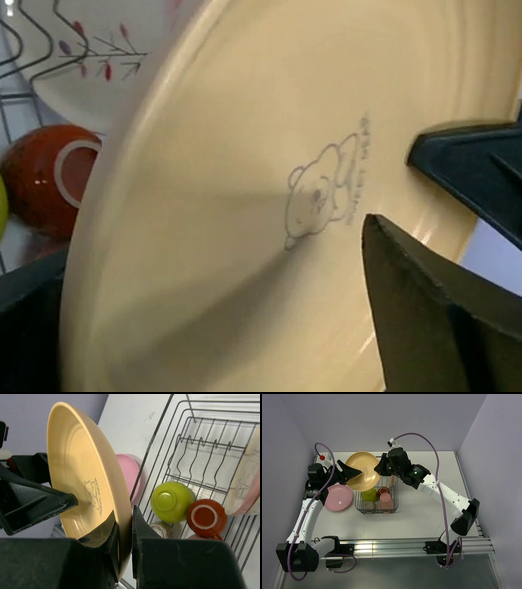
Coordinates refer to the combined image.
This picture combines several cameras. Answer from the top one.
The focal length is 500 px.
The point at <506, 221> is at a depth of two hundred sixteen millimetres.
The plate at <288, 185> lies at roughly one hundred forty-seven millimetres from the camera.
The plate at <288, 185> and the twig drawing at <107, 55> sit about two hundred seventy-nine millimetres from each other.
